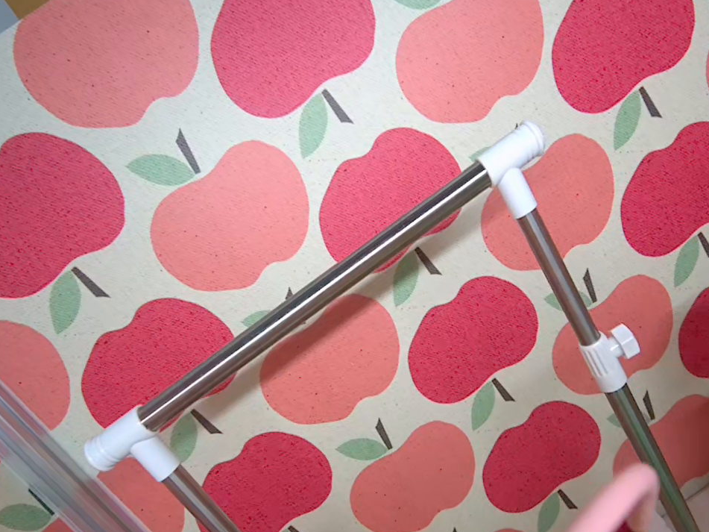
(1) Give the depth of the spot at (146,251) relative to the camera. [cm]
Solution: 61.6 centimetres
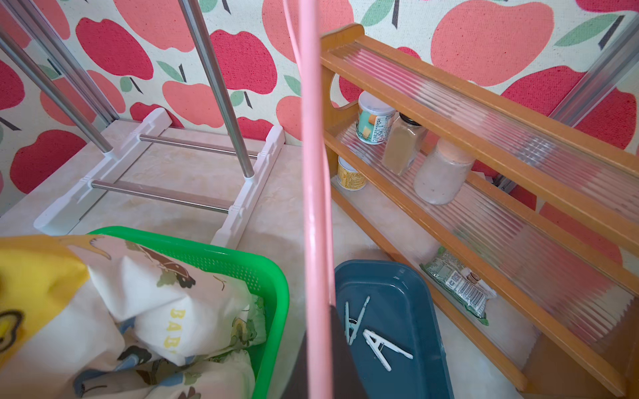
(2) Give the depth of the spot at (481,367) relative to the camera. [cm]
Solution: 35.6 centimetres
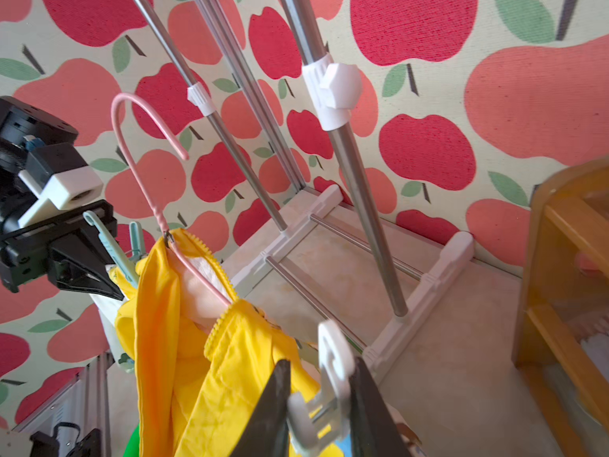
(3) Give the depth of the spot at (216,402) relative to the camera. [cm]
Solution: 18.7 centimetres
